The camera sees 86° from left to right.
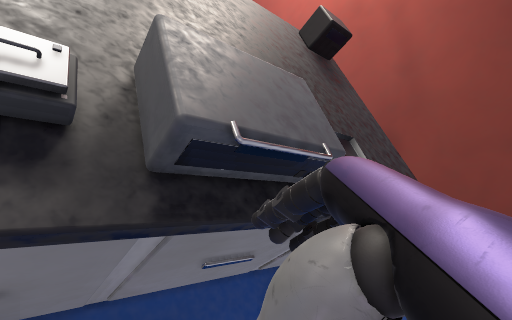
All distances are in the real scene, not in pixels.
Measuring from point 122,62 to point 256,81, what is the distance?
0.403 m

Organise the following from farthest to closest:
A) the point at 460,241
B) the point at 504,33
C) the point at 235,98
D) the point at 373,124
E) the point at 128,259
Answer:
the point at 504,33, the point at 373,124, the point at 128,259, the point at 235,98, the point at 460,241

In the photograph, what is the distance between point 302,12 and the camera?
434.7 cm

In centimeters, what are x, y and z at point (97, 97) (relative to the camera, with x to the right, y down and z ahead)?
(-39.7, -15.7, 68.5)

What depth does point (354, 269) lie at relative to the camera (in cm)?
11.6

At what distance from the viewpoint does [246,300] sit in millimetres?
1616

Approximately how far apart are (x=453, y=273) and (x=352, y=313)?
1.79 inches

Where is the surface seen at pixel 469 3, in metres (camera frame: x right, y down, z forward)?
(2.069, -1.517, 2.648)

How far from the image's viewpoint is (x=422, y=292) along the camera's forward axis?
8.9cm

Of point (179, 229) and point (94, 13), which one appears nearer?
point (179, 229)

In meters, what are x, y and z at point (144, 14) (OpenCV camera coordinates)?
(-0.424, -0.554, 1.040)

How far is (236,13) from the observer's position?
5.462ft

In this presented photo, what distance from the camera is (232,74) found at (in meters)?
0.745

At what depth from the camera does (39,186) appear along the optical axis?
19.45 inches

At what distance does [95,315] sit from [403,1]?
13.007ft

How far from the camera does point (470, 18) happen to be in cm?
263.0

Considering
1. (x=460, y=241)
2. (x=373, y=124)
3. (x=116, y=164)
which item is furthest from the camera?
(x=373, y=124)

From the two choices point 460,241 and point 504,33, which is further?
point 504,33

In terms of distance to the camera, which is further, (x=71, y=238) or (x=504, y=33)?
(x=504, y=33)

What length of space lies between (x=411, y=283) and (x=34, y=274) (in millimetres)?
881

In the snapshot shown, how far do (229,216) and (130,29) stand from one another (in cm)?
72.6

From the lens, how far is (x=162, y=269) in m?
1.012

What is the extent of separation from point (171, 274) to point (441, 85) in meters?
3.016
